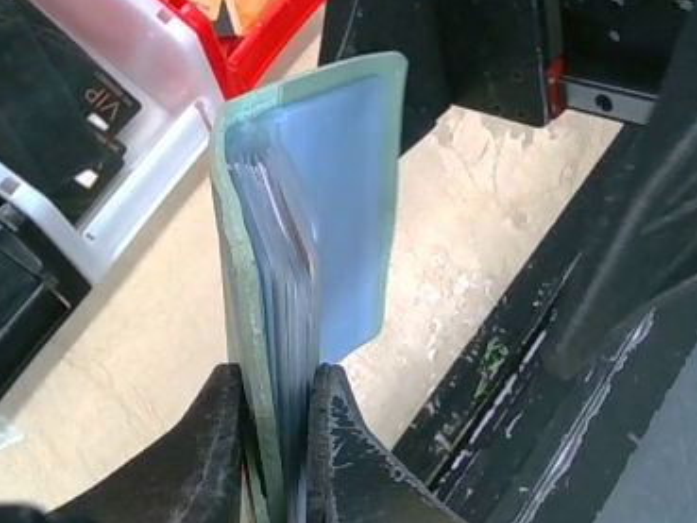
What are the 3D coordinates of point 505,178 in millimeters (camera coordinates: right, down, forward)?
(111, -59, 526)

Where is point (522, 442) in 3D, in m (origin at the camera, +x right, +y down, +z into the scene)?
(0.116, 0.122, 0.496)

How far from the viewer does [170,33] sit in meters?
0.351

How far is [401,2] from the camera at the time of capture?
0.225 metres

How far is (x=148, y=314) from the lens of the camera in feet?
1.335

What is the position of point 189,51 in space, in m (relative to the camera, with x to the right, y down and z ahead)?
(-0.078, -0.103, 0.359)

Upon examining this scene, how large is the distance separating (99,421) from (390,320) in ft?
0.609

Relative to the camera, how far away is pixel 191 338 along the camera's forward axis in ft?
1.364

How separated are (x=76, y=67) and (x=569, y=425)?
0.390m

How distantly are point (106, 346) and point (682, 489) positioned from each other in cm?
42.5

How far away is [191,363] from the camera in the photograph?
414 millimetres

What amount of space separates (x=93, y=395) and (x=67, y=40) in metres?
0.191

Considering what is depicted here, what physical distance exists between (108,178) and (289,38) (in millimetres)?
137

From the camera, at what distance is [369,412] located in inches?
17.99

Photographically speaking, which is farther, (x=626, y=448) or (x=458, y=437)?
(x=626, y=448)

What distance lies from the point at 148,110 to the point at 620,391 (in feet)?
1.238

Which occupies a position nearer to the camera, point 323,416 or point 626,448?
point 323,416

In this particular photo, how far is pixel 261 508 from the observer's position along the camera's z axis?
127 millimetres

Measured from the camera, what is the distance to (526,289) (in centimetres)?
52.1

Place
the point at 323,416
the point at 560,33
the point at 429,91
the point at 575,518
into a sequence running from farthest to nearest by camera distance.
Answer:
the point at 575,518 → the point at 429,91 → the point at 560,33 → the point at 323,416

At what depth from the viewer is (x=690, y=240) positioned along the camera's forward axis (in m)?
0.176

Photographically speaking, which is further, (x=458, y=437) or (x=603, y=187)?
(x=603, y=187)

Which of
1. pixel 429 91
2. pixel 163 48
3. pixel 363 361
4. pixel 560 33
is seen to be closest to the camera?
pixel 560 33
